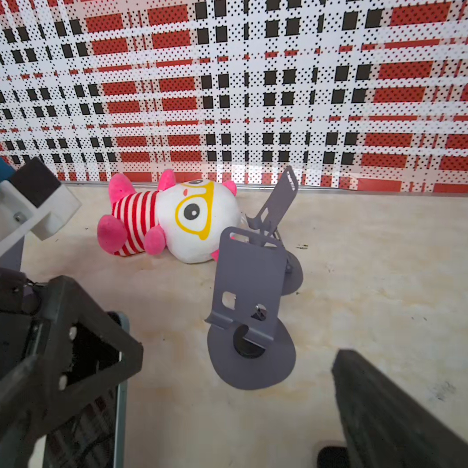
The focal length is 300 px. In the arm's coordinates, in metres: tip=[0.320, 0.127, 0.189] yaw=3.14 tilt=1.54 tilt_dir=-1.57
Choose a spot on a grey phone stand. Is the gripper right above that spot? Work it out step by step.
Grey phone stand: at (260, 272)
Spot straight below the gripper: below the picture
Offset right in the picture ≈ 0.052 m
Offset up in the picture ≈ 0.129 m
Picture right, in the arm's axes = (cos(yaw), sin(yaw)) = (cos(3.14), sin(3.14)) = (-1.000, 0.002)
Picture up, in the arm's axes = (-sin(yaw), cos(yaw)) = (-0.002, -1.000)
Move = offset right * picture right + offset up * picture up = 0.052 * (-1.000, 0.002) + 0.129 * (-0.002, -1.000) = (-0.052, -0.129) m
Target = tip + move = (0.320, 0.127) + (-0.052, -0.129) = (0.268, -0.002) m
Length of the move = sqrt((-0.052)^2 + (-0.129)^2) = 0.139 m
Lined up (within 0.02 m)? 0.139 >= 0.02, so no
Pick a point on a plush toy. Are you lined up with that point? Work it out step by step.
Plush toy: at (177, 217)
Spot straight below the gripper: below the picture
Offset right in the picture ≈ -0.020 m
Offset up in the picture ≈ 0.258 m
Picture right, in the arm's axes = (cos(yaw), sin(yaw)) = (cos(3.14), sin(3.14)) = (-1.000, 0.002)
Picture up, in the arm's axes = (-sin(yaw), cos(yaw)) = (-0.002, -1.000)
Move = offset right * picture right + offset up * picture up = -0.020 * (-1.000, 0.002) + 0.258 * (-0.002, -1.000) = (0.019, -0.258) m
Target = tip + move = (0.320, 0.127) + (0.019, -0.258) = (0.339, -0.131) m
Length of the move = sqrt(0.019^2 + (-0.258)^2) = 0.259 m
Lined up (within 0.02 m)? 0.259 >= 0.02, so no
